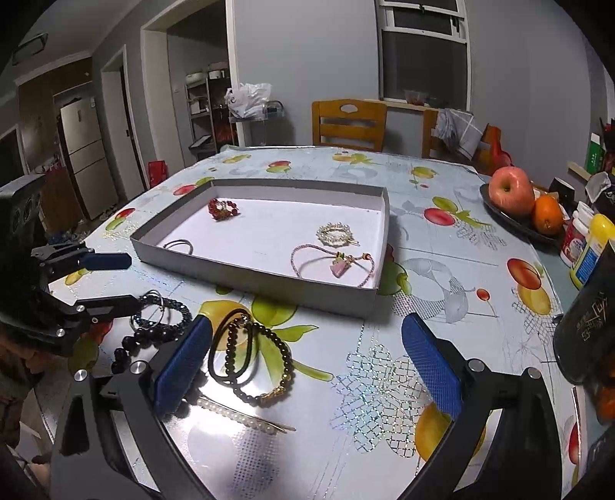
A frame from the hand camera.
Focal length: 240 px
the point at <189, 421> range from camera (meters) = 0.117
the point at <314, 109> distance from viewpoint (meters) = 1.153
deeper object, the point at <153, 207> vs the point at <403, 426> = point at <153, 207>
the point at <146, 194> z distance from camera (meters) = 0.484
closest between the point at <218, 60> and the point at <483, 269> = point at <483, 269>
